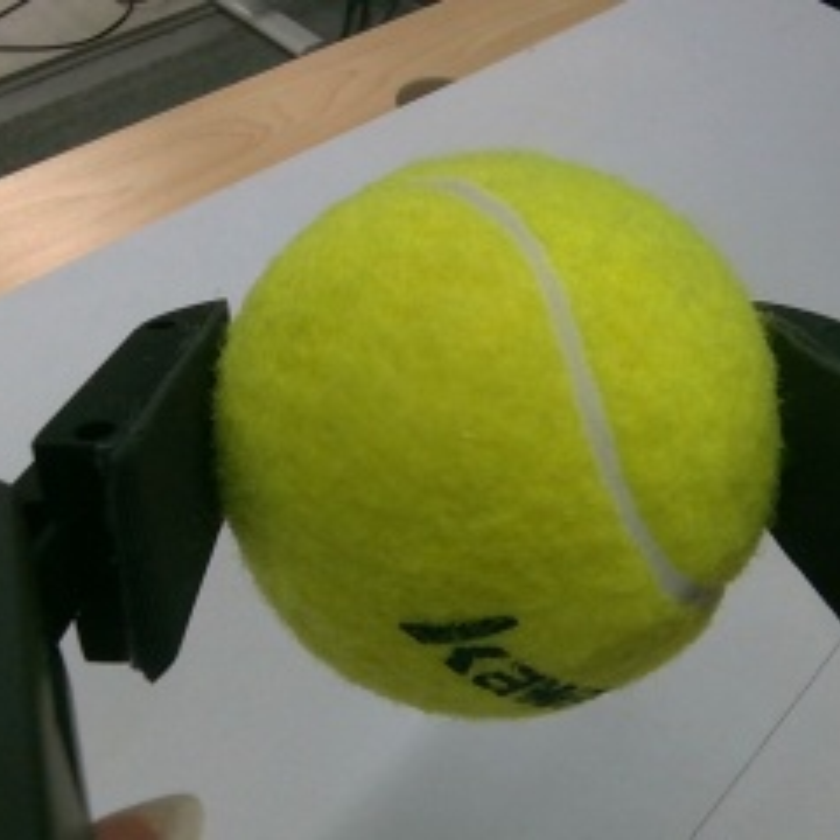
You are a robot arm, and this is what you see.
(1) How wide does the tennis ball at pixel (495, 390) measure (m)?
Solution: ~0.055 m
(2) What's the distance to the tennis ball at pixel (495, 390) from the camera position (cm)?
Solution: ~5.9 cm
